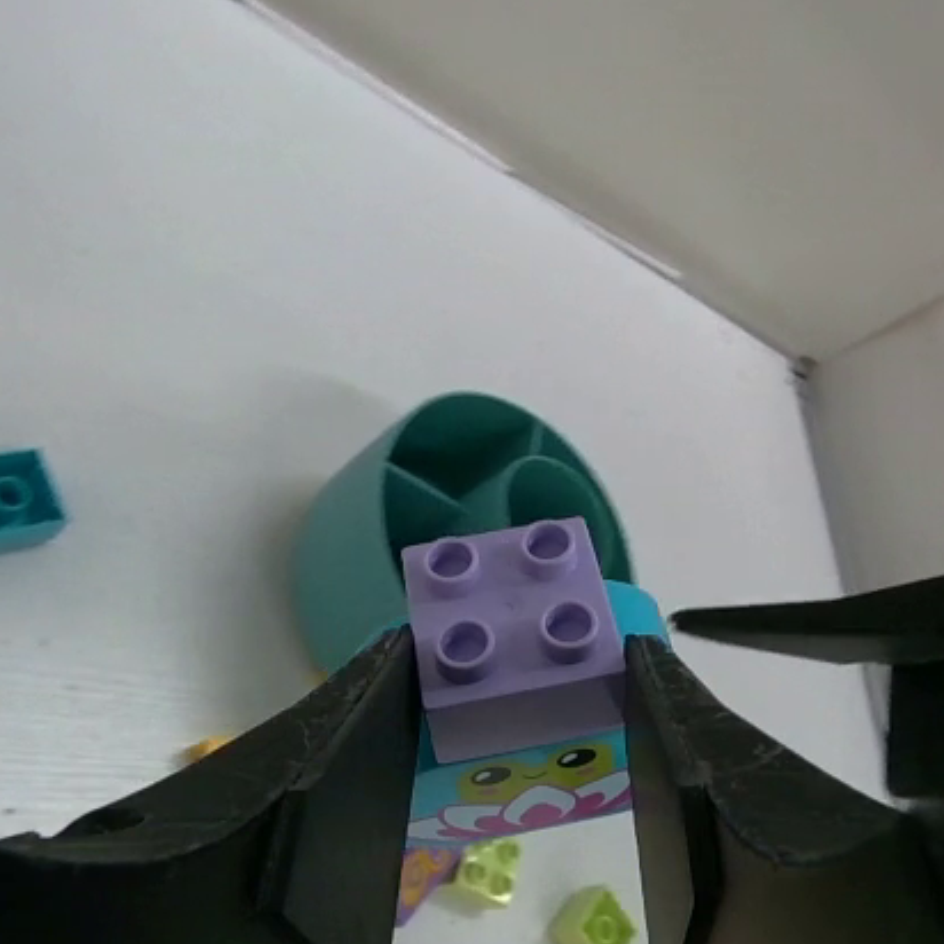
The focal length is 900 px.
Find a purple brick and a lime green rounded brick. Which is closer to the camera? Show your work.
Purple brick: pixel (518, 647), depth ≈ 14.1 cm
Lime green rounded brick: pixel (590, 931), depth ≈ 44.5 cm
Compare the depths: 14.1 < 44.5
Closer to the camera: purple brick
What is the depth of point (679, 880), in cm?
7.8
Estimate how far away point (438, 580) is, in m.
0.144
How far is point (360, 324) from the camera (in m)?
0.513
